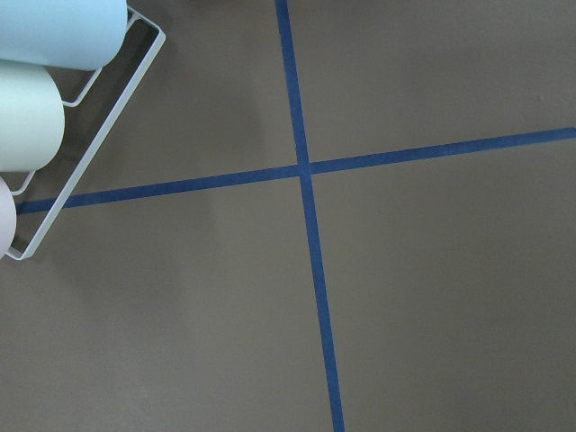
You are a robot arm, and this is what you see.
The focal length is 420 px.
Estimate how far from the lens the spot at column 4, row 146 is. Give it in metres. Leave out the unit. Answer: 0.240
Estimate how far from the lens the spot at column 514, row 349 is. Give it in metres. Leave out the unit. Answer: 0.368
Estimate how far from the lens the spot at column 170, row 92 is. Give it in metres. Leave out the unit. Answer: 0.350
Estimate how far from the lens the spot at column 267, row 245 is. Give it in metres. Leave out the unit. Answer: 0.361
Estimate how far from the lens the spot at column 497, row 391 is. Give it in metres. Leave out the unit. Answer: 0.371
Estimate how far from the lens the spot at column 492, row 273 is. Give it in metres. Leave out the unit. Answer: 0.363
